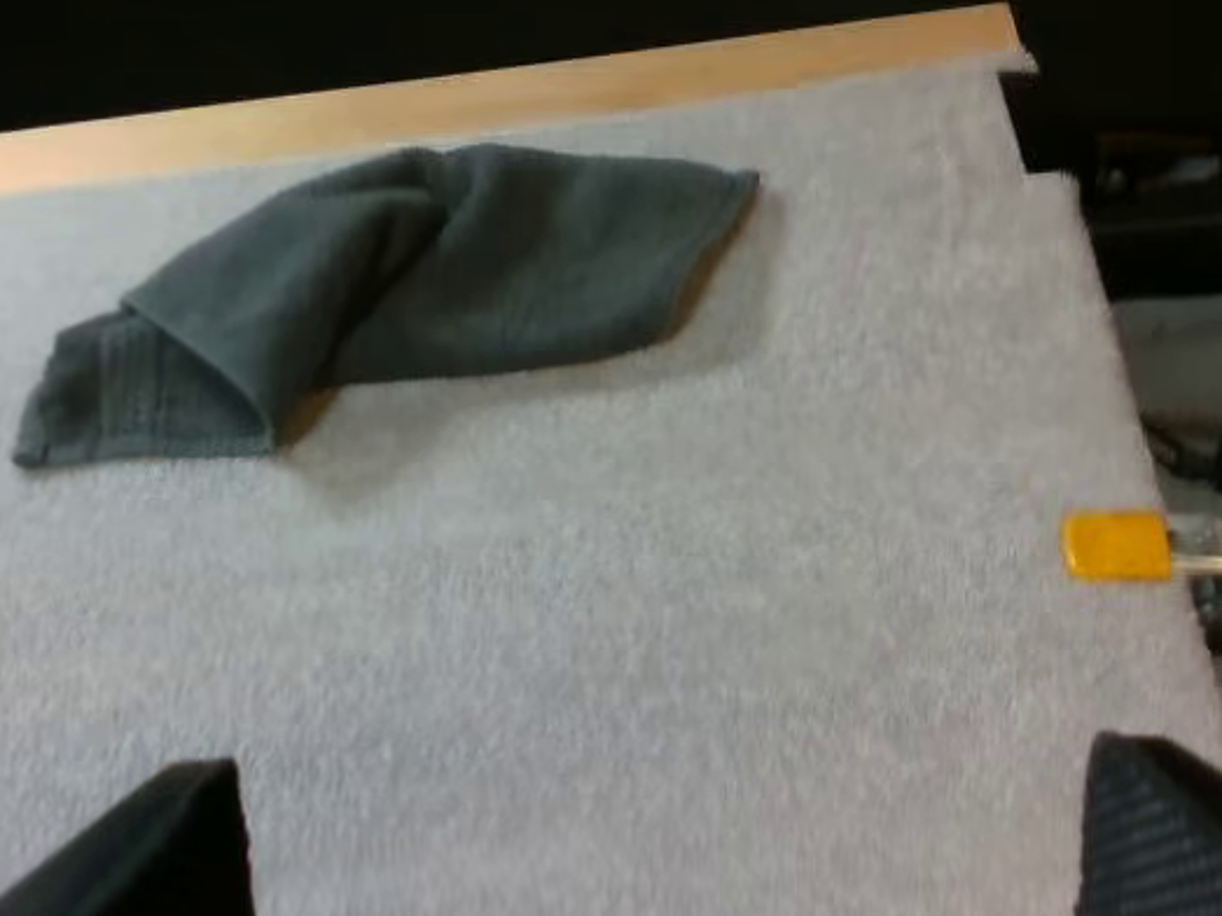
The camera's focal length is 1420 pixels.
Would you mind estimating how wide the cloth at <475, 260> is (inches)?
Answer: 3.8
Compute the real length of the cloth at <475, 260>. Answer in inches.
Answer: 12.6
